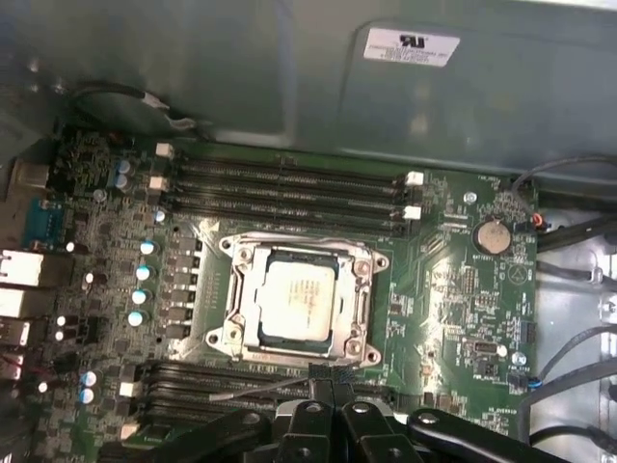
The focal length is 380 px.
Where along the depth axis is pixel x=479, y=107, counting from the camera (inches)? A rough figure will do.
7 inches
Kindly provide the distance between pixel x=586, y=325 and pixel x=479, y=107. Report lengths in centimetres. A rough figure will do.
17 centimetres
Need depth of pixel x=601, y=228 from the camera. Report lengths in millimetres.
245 millimetres
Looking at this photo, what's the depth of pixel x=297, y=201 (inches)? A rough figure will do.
9 inches
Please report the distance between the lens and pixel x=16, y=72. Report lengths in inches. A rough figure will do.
7 inches
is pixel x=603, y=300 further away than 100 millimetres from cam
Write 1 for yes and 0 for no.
1
